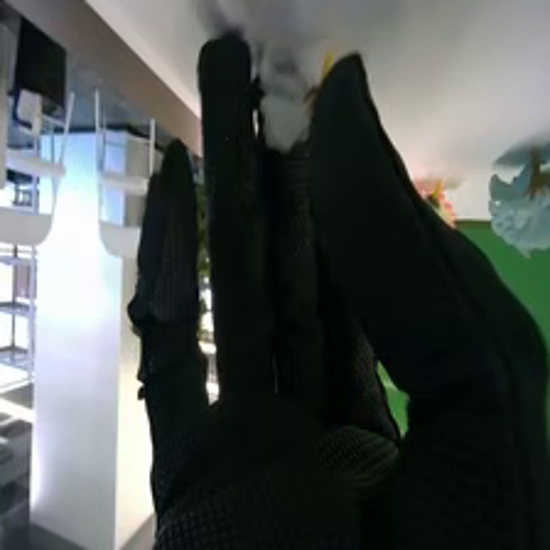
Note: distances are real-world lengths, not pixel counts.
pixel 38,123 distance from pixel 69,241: 157.2 cm.
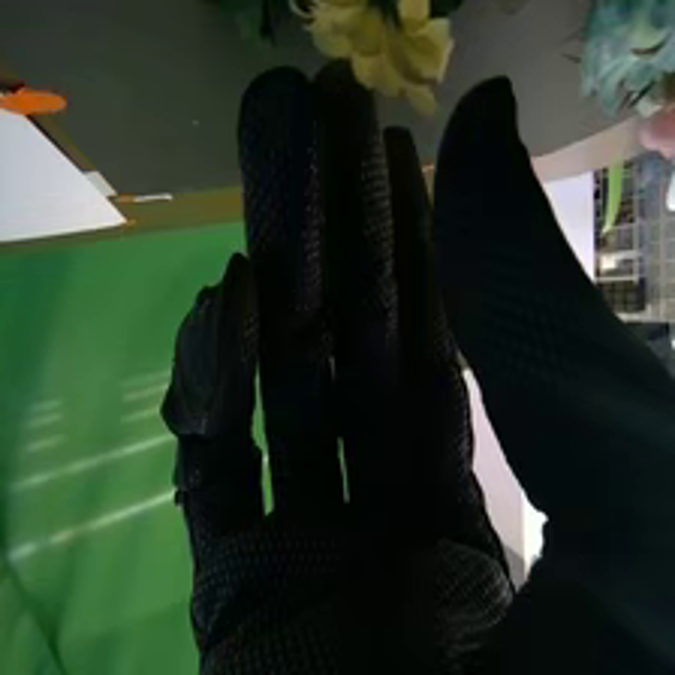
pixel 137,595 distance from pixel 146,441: 31.4 cm.
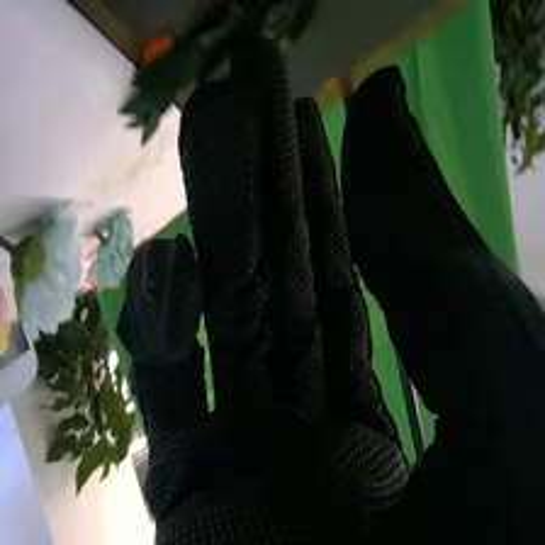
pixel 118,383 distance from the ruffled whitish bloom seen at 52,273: 323.0 cm.
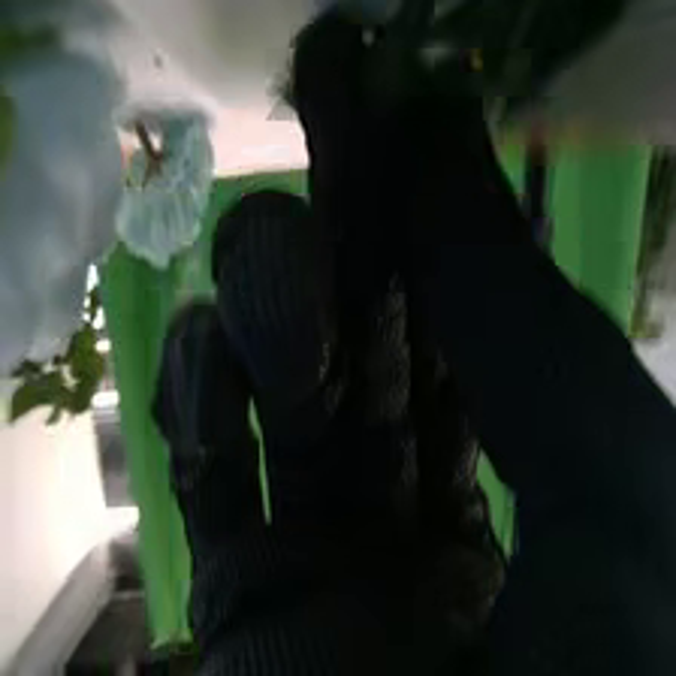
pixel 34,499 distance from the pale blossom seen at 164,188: 371.3 cm.
